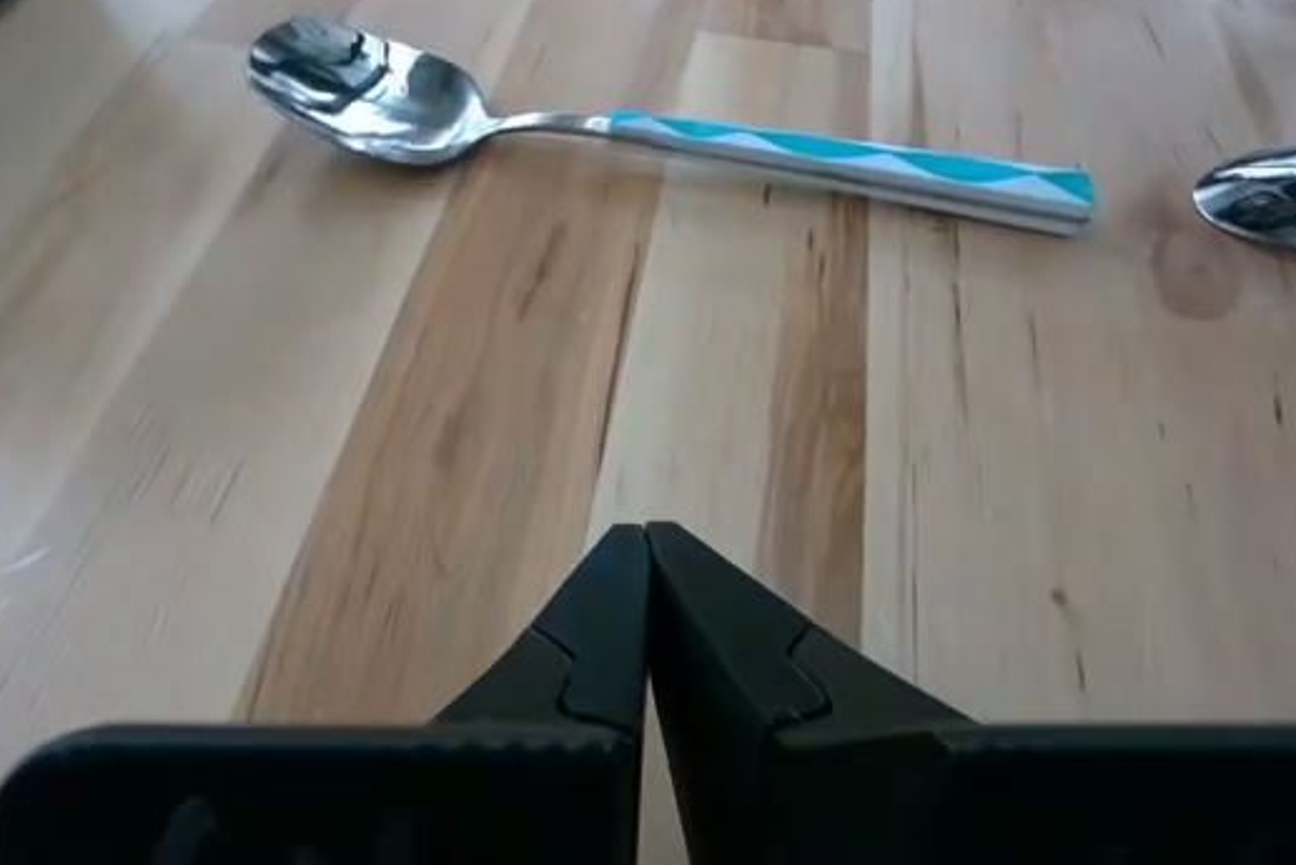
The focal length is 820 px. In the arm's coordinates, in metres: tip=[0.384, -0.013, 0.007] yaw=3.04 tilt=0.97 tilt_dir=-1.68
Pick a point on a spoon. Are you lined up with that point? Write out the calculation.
Spoon: at (1287, 199)
Going straight down, the gripper lands at: (642, 614)
Offset right in the image: about 0.134 m
Offset up in the image: about 0.084 m
Image right, in the arm's axes = (cos(yaw), sin(yaw)) = (cos(3.04), sin(3.04)) = (-0.995, 0.101)
Image up, in the arm's axes = (-sin(yaw), cos(yaw)) = (-0.101, -0.995)
Move = offset right * image right + offset up * image up = 0.134 * (-0.995, 0.101) + 0.084 * (-0.101, -0.995) = (-0.142, -0.070) m
New position = tip + move = (0.384, -0.013) + (-0.142, -0.070) = (0.242, -0.083) m
Distance to move = sqrt((-0.142)^2 + (-0.070)^2) = 0.158 m
Lined up (within 0.02 m)? 0.158 >= 0.02, so no
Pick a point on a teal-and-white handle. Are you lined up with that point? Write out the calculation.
Teal-and-white handle: at (1026, 196)
Going straight down, the gripper lands at: (642, 614)
Offset right in the image: about 0.081 m
Offset up in the image: about 0.084 m
Image right, in the arm's axes = (cos(yaw), sin(yaw)) = (cos(3.04), sin(3.04)) = (-0.995, 0.101)
Image up, in the arm's axes = (-sin(yaw), cos(yaw)) = (-0.101, -0.995)
Move = offset right * image right + offset up * image up = 0.081 * (-0.995, 0.101) + 0.084 * (-0.101, -0.995) = (-0.089, -0.075) m
New position = tip + move = (0.384, -0.013) + (-0.089, -0.075) = (0.295, -0.088) m
Distance to move = sqrt((-0.089)^2 + (-0.075)^2) = 0.116 m
Lined up (within 0.02 m)? 0.116 >= 0.02, so no
